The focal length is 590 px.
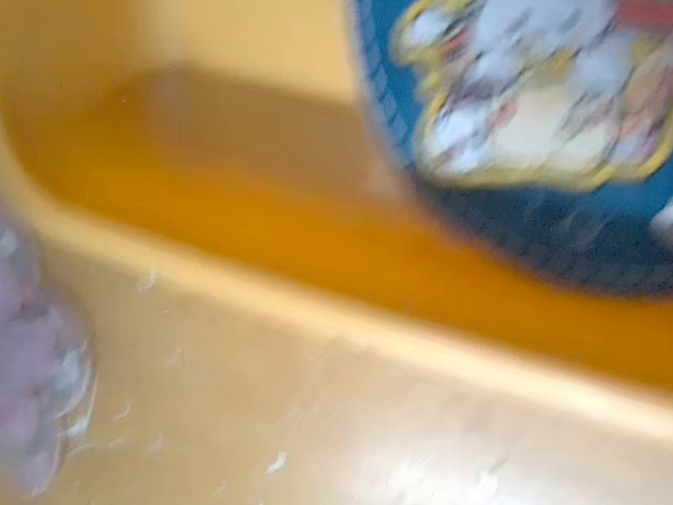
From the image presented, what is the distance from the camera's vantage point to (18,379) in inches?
14.72

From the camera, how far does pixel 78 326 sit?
1.124ft

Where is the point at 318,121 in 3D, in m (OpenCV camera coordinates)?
(-0.005, -0.050, 0.249)

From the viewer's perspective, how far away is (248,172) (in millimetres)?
270

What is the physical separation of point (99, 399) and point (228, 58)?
184 mm

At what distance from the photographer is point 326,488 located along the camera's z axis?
0.27m

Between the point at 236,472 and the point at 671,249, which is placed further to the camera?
the point at 236,472

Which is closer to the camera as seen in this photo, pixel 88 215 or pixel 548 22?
pixel 548 22

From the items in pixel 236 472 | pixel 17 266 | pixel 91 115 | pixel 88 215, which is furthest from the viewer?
pixel 17 266

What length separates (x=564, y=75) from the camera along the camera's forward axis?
174 millimetres

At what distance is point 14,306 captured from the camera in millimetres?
369

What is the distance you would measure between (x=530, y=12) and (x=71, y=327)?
28.1 cm

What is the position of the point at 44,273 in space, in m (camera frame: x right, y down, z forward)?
(-0.152, 0.012, 0.353)

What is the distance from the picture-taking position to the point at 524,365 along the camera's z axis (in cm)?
14.1

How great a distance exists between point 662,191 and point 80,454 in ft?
1.07

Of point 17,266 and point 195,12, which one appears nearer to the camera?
point 195,12

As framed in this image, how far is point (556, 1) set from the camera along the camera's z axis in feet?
0.57

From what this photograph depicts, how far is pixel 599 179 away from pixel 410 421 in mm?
120

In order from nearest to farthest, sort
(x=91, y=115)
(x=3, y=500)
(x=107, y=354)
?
(x=91, y=115) → (x=107, y=354) → (x=3, y=500)

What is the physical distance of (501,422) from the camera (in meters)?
0.22

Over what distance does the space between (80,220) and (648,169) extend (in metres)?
0.19

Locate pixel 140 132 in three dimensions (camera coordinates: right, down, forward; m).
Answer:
(-0.083, -0.049, 0.283)
